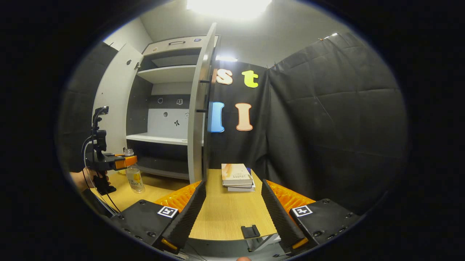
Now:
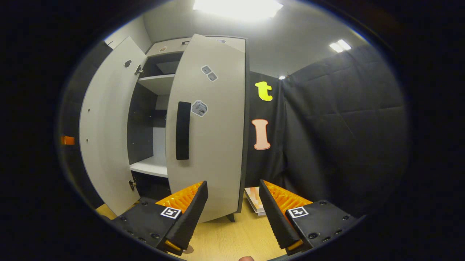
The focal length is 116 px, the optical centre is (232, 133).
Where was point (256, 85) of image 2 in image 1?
[243, 73]
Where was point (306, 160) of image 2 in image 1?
[286, 143]
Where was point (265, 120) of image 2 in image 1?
[248, 104]
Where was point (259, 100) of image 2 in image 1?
[244, 86]
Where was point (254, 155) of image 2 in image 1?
[236, 135]
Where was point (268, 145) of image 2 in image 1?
[250, 127]
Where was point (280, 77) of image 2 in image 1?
[268, 67]
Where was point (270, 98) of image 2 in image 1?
[256, 84]
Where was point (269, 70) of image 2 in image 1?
[258, 61]
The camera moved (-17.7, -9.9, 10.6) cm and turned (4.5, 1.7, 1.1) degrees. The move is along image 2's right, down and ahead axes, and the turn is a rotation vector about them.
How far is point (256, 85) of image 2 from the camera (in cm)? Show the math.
Match in image 1: (243, 73)
Lens distortion: too large to triangulate
Depth by eye ≈ 107.1 cm
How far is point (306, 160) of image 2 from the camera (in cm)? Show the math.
Match in image 1: (286, 143)
Lens distortion: too large to triangulate
Depth by eye ≈ 79.4 cm
